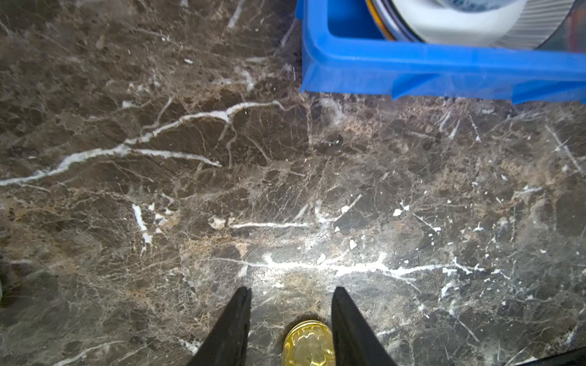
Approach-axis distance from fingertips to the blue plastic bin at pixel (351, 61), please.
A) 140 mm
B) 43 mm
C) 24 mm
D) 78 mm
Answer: D
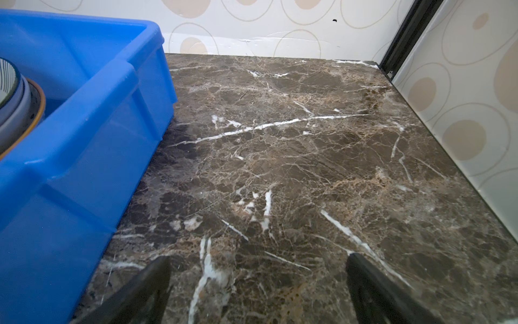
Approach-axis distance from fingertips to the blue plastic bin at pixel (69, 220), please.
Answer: 22 mm
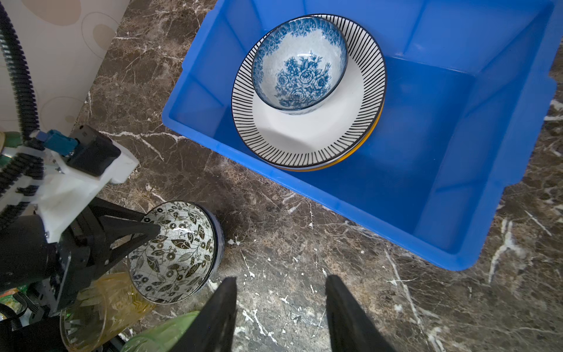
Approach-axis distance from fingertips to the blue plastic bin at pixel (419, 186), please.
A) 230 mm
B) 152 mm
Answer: B
